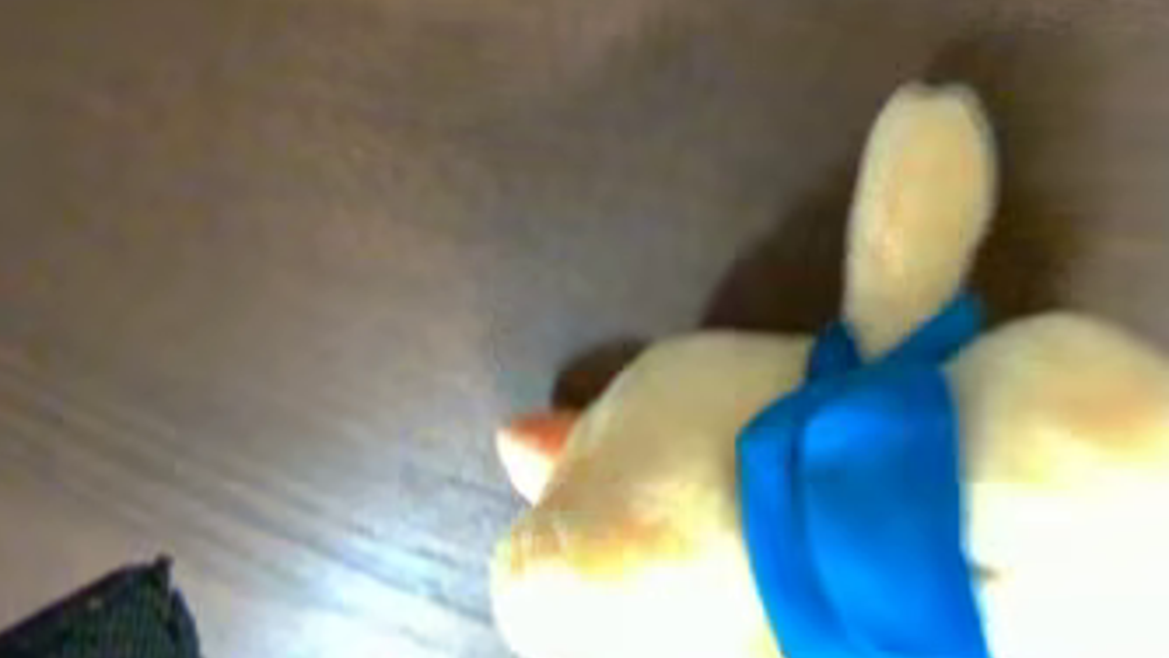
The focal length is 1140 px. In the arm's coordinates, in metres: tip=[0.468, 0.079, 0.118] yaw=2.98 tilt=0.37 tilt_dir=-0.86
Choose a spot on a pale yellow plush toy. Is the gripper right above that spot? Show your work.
Pale yellow plush toy: pixel (1149, 467)
Where the gripper would land: (887, 332)
Offset right in the image ≈ 0.038 m
Offset up in the image ≈ -0.009 m
Image right, in the arm's axes = (cos(yaw), sin(yaw)) = (cos(2.98), sin(2.98)) = (-0.987, 0.161)
Image up, in the arm's axes = (-sin(yaw), cos(yaw)) = (-0.161, -0.987)
Move = offset right · image right + offset up · image up = 0.038 · (-0.987, 0.161) + (-0.009) · (-0.161, -0.987) = (-0.036, 0.015) m
Goal = tip + move = (0.468, 0.079) + (-0.036, 0.015) = (0.432, 0.094) m
Distance to move = √((-0.036)² + 0.015²) = 0.039 m
Lined up (within 0.02 m)? 0.039 ≥ 0.02, so no
